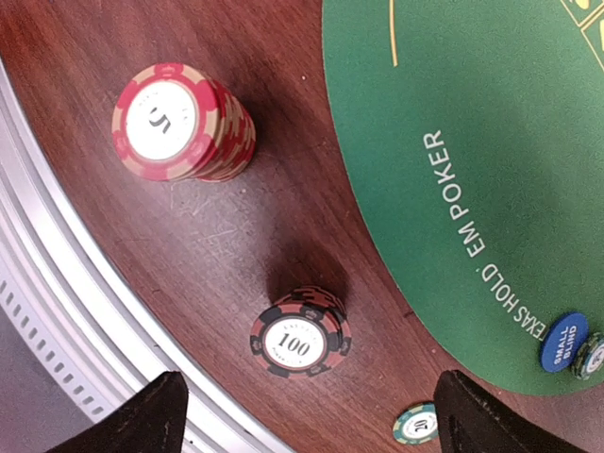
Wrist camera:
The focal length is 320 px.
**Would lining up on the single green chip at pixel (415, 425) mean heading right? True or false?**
True.

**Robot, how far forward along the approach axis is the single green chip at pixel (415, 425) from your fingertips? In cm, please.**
4.7 centimeters from the fingertips.

